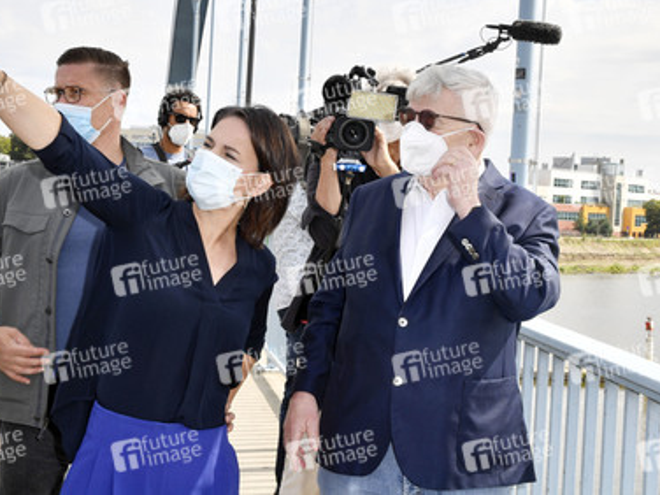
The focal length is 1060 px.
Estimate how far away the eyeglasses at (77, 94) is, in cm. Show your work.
Opposite edges: (43, 92), (115, 92)
True size across the line of sight: about 17.8 cm
Size in the image = 115 - 43 = 72 px
Distance = focal length * true size / size in the image = 1060 * 17.8 / 72 = 262.1 cm
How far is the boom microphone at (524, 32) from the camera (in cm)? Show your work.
Opposite edges: (486, 25), (562, 35)
True size across the line of sight: about 19.3 cm
Size in the image = sqrt((562 - 486)^2 + (35 - 25)^2) = 77 px
Distance = focal length * true size / size in the image = 1060 * 19.3 / 77 = 265.7 cm
